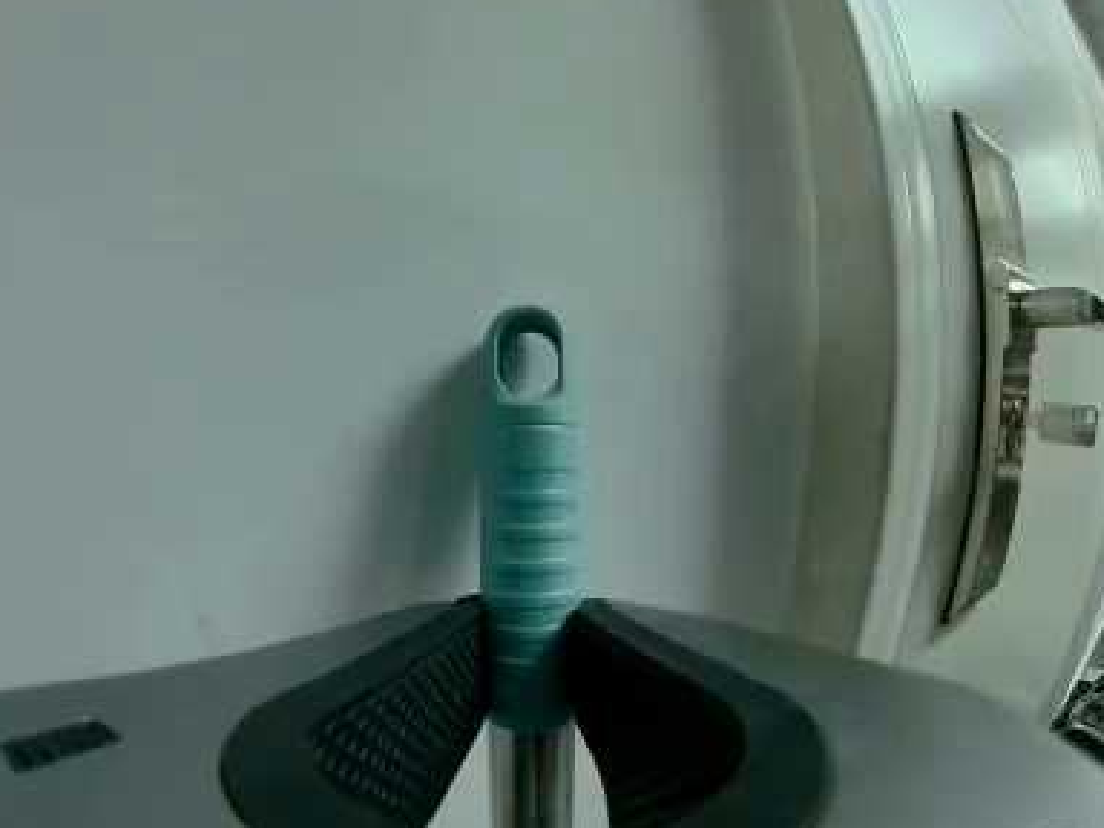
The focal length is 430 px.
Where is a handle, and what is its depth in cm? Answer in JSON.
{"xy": [530, 432], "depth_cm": 10.3}
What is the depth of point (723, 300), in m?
0.136
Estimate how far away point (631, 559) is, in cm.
13.1
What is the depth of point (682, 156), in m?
0.130
